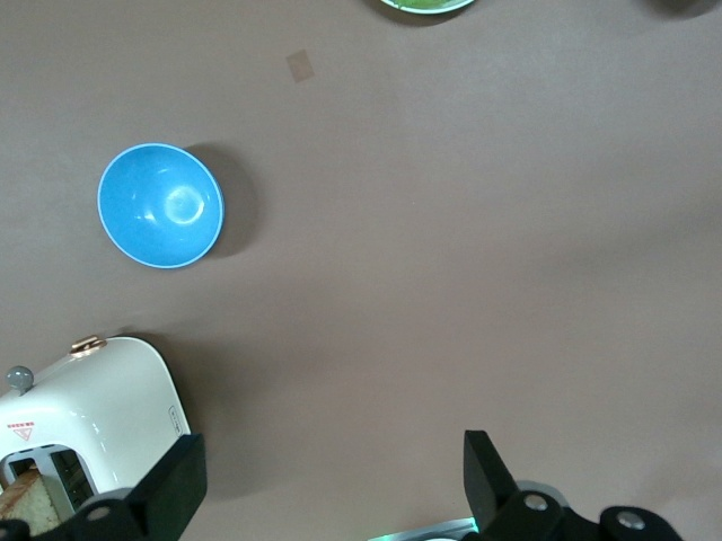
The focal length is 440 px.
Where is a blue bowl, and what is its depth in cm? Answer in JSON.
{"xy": [159, 196], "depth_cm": 50.7}
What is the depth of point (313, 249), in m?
0.535
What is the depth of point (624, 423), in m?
0.590
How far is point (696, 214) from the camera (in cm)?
52.7
